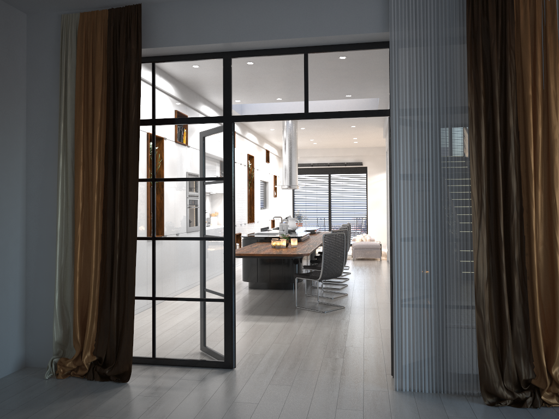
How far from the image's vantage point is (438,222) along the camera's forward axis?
356 centimetres

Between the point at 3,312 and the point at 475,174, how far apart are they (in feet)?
12.6

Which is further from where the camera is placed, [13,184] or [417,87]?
[13,184]

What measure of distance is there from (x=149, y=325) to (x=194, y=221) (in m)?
1.00

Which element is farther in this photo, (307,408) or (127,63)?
(127,63)

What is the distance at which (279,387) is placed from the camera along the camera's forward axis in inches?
145

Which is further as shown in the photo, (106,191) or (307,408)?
(106,191)

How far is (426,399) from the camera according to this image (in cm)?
342

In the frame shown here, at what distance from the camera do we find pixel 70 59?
13.6ft

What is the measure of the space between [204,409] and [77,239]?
174cm

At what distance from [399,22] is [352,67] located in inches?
19.9

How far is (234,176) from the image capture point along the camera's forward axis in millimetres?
4116

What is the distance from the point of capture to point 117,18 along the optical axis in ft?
13.2

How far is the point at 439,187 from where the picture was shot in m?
3.57

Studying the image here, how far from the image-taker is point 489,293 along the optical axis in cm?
337

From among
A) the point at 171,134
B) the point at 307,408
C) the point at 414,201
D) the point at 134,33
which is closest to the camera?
the point at 307,408

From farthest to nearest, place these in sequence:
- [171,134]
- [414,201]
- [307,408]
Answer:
[171,134], [414,201], [307,408]

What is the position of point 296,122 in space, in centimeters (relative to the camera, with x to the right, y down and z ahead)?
(38, -166, 1082)

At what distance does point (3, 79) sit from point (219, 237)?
7.18 feet

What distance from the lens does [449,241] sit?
11.7 ft

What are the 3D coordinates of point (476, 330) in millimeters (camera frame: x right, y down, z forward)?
(1351, 917, 3323)

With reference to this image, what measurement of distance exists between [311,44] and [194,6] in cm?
101

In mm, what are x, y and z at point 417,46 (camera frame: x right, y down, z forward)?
(1031, -1124, 3620)
